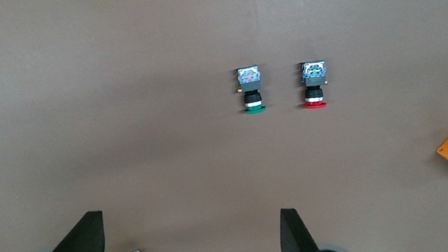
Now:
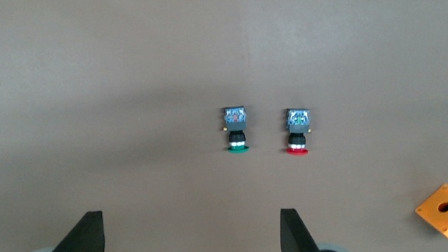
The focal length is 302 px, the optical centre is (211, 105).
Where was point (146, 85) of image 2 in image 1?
[153, 55]
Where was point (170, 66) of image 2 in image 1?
[176, 32]
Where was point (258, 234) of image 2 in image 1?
[283, 193]
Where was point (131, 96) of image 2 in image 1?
[139, 69]
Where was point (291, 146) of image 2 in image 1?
[308, 100]
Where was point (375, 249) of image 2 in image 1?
[400, 194]
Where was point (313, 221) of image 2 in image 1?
[337, 173]
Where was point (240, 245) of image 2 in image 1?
[266, 206]
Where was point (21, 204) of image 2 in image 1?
[39, 193]
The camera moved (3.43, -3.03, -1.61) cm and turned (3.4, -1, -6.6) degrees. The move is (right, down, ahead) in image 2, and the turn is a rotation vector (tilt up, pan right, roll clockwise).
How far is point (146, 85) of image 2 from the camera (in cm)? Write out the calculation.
In image 1: (153, 55)
Lens distortion: small
Corrected for the turn = (153, 55) rotated by (-3.4, 1, 6.6) degrees = (164, 67)
Disparity in x = 164 − 146 = 18 px
Pixels from centre = 164 − 211 = -47 px
Depth = (focal length × move right − pixels from centre × move ahead) ÷ disparity = (302 × 3.43 − (-47) × (-1.61)) ÷ 18 = (1035.86 − 75.67) ÷ 18 = 960.19 ÷ 18 = 53.3 cm
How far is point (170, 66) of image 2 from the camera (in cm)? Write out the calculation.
In image 1: (176, 32)
Lens distortion: small
Corrected for the turn = (176, 32) rotated by (-3.4, 1, 6.6) degrees = (189, 48)
Disparity in x = 189 − 170 = 19 px
Pixels from centre = 189 − 211 = -22 px
Depth = (focal length × move right − pixels from centre × move ahead) ÷ disparity = (302 × 3.43 − (-22) × (-1.61)) ÷ 19 = (1035.86 − 35.42) ÷ 19 = 1000.44 ÷ 19 = 52.7 cm
